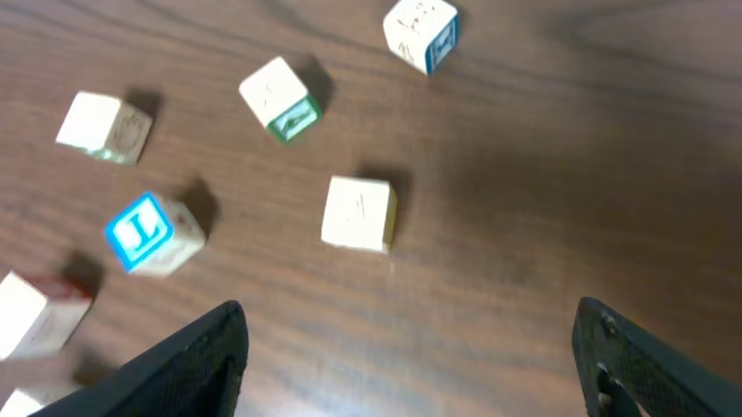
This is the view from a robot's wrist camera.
How far forward along the tool axis does the smooth cream cube at (361, 202) sit relative to the gripper's fingertips? Tell me briefly. Answer: 11.2 centimeters from the fingertips.
To get my fingers lined up with the smooth cream cube at (361, 202), which way and how far do I move sideways? Tell me briefly. Answer: Estimate: 2.1 centimeters left.
